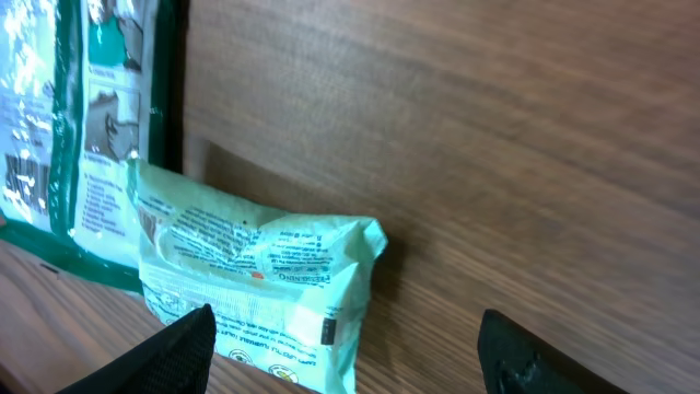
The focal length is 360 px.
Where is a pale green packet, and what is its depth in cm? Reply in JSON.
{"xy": [248, 257], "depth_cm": 13.5}
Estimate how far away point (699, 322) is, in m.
0.11
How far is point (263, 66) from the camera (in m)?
0.16
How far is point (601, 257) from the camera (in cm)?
11.8
